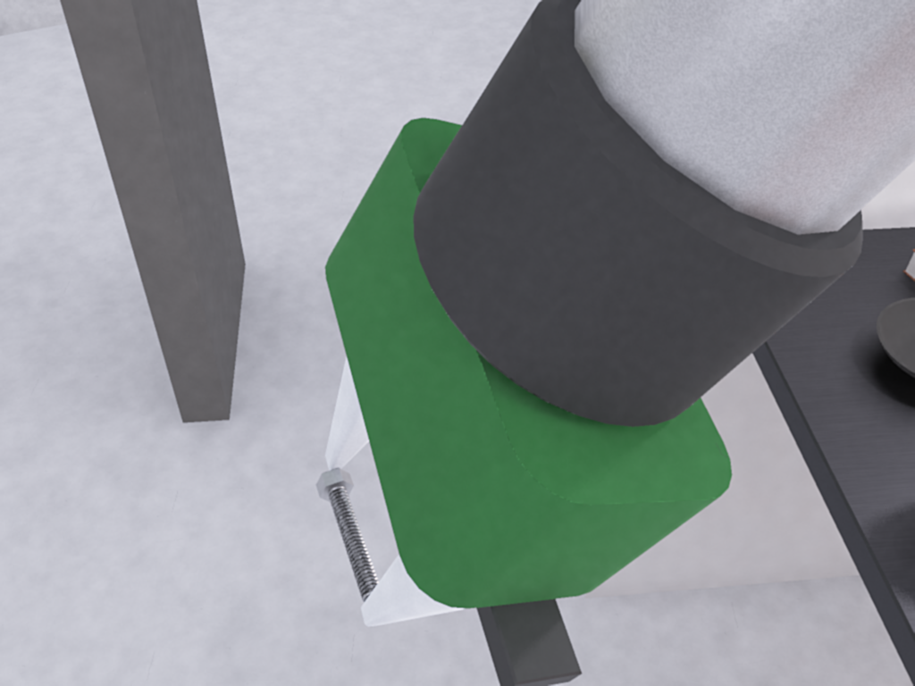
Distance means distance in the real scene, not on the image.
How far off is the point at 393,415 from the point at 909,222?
106.9cm

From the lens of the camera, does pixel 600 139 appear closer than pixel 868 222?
Yes

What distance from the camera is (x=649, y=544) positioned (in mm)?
184

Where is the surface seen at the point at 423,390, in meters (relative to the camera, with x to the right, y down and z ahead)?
(-0.007, 0.010, 0.180)

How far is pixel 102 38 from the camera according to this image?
1318 millimetres

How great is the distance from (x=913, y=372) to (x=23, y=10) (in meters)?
3.293

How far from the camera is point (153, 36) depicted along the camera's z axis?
1.411 m

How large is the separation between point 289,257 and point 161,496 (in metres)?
0.769

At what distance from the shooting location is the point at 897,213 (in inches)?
42.34

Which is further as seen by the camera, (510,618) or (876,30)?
(510,618)

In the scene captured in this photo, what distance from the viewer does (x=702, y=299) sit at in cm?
14.1

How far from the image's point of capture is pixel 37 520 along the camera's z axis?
67.91 inches

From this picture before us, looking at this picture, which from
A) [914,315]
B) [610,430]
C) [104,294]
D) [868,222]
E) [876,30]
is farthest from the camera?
[104,294]

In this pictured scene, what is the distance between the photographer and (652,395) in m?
0.160

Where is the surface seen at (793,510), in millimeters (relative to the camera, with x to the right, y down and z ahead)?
(558, 279, 1498)

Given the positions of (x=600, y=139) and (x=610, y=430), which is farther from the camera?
(x=610, y=430)

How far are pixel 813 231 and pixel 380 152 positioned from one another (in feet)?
8.587

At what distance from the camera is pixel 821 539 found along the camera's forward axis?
1571 millimetres

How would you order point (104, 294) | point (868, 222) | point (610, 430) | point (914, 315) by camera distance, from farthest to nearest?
point (104, 294), point (868, 222), point (914, 315), point (610, 430)

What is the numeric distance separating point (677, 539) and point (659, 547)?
0.116 ft

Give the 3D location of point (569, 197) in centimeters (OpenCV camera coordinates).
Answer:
(1.7, -2.2, 13.9)

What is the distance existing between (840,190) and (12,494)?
75.03 inches

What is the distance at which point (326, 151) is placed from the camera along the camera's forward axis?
2684 mm
